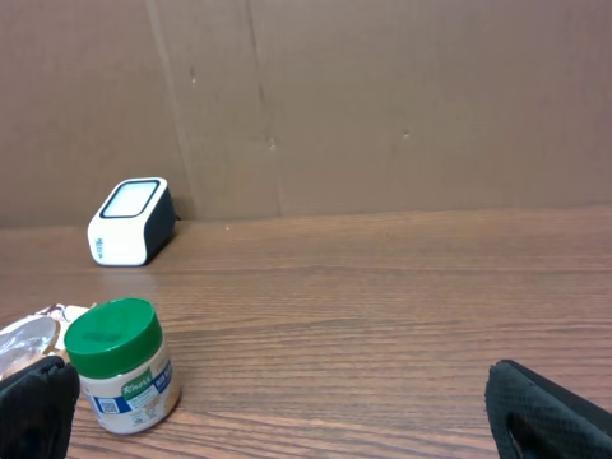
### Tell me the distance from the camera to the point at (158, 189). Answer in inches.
23.6in

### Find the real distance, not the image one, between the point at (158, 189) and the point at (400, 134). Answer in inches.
14.0in

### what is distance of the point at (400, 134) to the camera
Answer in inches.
22.8in

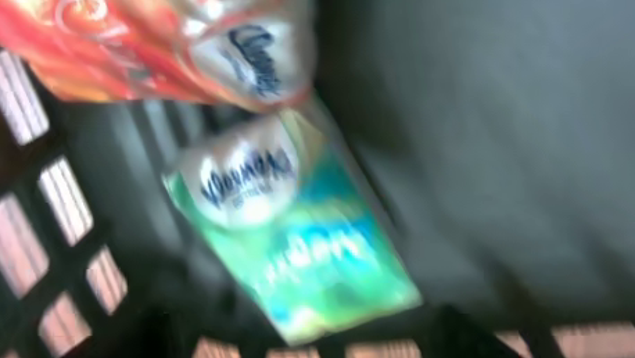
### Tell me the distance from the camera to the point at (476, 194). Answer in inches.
6.1in

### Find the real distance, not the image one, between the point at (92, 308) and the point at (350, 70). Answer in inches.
4.4in

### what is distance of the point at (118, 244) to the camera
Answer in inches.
6.3in

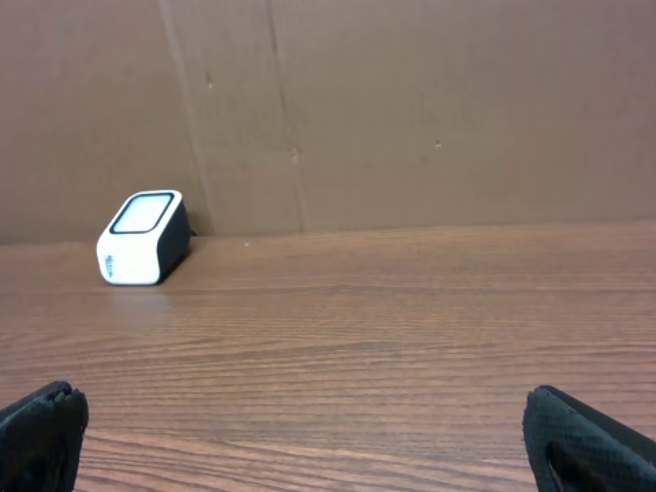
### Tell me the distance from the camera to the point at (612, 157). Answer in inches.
21.6in

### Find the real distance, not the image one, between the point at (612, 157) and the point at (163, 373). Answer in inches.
22.3in

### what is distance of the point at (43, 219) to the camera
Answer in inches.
30.1in

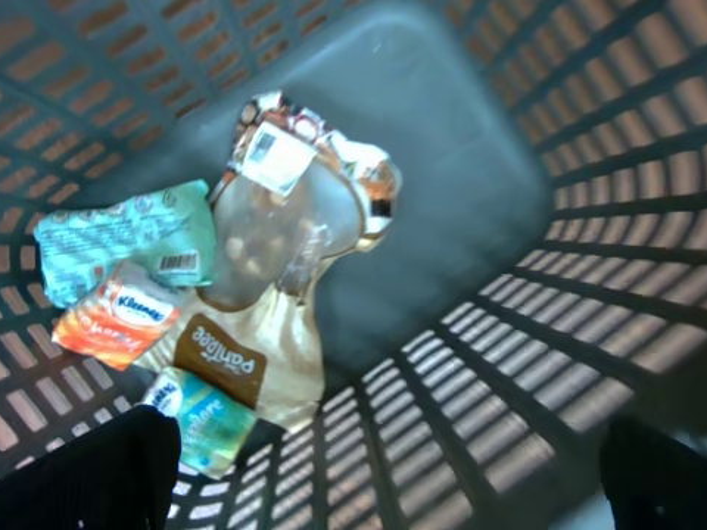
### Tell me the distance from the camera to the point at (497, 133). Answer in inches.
14.8in

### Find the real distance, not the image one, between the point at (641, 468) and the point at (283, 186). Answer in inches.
11.5in

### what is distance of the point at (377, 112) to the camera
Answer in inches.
14.7in

